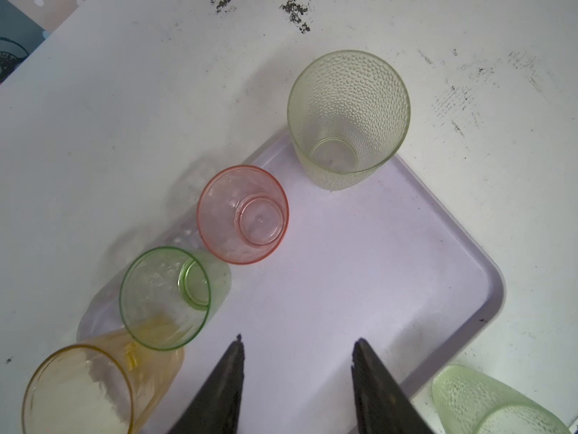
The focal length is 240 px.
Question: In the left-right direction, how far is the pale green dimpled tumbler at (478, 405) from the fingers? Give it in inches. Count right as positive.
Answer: +5.3

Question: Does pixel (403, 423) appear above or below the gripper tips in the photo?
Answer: below

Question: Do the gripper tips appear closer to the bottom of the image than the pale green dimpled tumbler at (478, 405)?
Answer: no

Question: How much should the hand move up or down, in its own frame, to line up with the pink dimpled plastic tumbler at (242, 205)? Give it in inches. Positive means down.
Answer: +1.1

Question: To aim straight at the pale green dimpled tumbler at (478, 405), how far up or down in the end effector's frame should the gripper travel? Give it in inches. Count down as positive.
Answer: +4.4

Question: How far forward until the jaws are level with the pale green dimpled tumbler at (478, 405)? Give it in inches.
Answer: 1.5

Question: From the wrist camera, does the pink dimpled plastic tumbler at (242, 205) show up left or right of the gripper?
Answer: left

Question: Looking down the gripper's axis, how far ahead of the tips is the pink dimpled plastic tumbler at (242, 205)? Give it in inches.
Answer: 7.1

